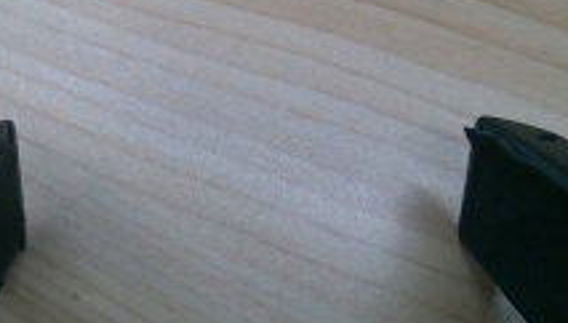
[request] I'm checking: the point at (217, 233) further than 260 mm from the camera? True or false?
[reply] False.
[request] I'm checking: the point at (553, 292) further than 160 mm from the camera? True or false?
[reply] False.
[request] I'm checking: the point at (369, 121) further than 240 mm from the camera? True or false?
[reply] False.
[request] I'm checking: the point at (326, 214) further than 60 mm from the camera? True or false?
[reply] True.
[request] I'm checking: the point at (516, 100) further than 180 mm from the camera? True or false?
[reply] False.
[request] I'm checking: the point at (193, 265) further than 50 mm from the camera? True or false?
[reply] True.
